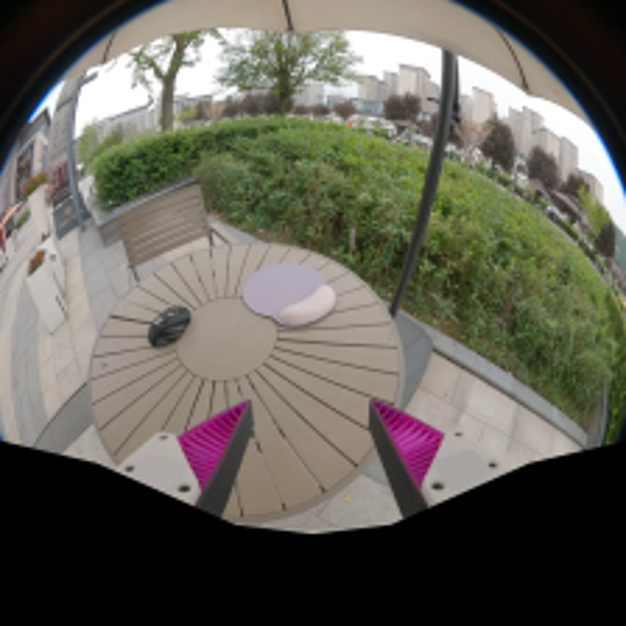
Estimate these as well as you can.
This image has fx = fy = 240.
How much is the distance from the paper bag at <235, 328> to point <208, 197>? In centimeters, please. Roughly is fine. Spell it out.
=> Not in view
Is there a wooden bench in view? (yes/no)
=> Yes
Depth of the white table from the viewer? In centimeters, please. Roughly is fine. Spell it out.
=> Not found
Can you see the dark parasol pole? (yes/no)
=> Yes
What's the camera depth reading for point <110, 258>? In centimeters, please. Roughly is fine. Spell it out.
=> Two hundred two centimetres
Depth to the small black mouse, please. In centimeters, please. Roughly is fine. Spell it out.
=> Fifty centimetres
Point to the pale lilac oval mouse mat.
=> <286, 294>
